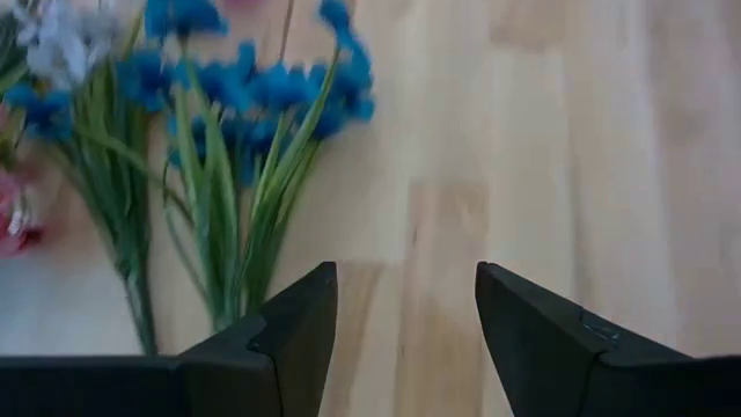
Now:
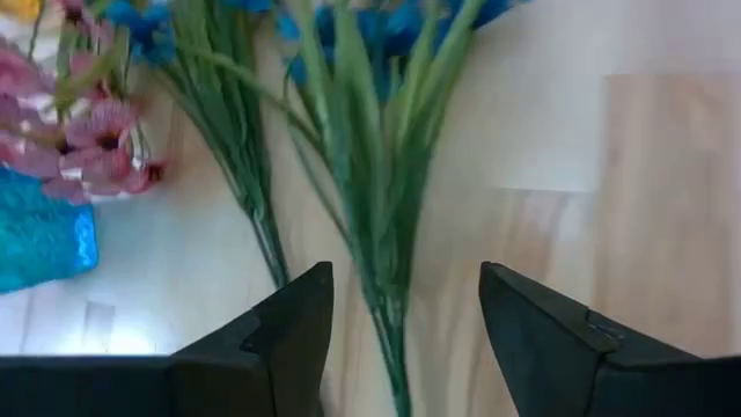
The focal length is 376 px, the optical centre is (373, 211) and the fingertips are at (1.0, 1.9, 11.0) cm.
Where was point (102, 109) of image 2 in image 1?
out of view
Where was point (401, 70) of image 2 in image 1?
[262, 165]
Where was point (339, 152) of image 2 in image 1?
[202, 228]
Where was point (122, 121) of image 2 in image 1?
[6, 187]
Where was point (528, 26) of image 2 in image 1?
[357, 143]
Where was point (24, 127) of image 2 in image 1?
out of view
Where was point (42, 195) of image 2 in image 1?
out of view
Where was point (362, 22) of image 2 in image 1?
[230, 130]
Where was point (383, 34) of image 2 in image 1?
[251, 137]
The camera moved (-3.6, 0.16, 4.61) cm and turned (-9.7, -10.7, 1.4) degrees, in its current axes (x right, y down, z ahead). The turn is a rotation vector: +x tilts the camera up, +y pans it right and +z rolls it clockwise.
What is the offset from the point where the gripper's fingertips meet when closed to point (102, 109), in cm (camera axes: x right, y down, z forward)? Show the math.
Same point in image 1: out of view, so can't triangulate
Estimated depth ≈ 17.0 cm
Right of the camera ≈ -12.4 cm
Down from the camera ≈ -4.7 cm
From the fingertips = (right, down, depth) - fingertips = (-12.4, -4.7, 17.0) - (1.0, 1.9, 11.0) = (-13.4, -6.6, 6.0) cm
Is that point where the fingertips would close? no
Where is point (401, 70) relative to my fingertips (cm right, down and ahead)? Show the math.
Same point in image 1: (262, 165)
Lens distortion: small
Corrected for the turn = (262, 165) rotated by (9.7, 10.7, -1.4) degrees = (331, 103)
Parallax in x = 331 - 401 = -70 px
Pixels from centre = 331 - 373 = -42 px
Depth = (focal length × move right - pixels from centre × move ahead) / parallax = (376 × (-3.6) - (-42) × 4.61) / (-70) = (-1353.6 - (-193.62)) / (-70) = -1159.98 / (-70) = 16.6 cm
Right of the camera = (x - centre x) × depth / focal length = (401 - 373) × 16.6 / 376 = 1.2 cm
Down from the camera = (y - centre y) × depth / focal length = (70 - 211) × 16.6 / 376 = -6.2 cm
From the fingertips = (right, down, depth) - fingertips = (1.2, -6.2, 16.6) - (1.0, 1.9, 11.0) = (0.2, -8.1, 5.6) cm
Is that point where the fingertips would close? no
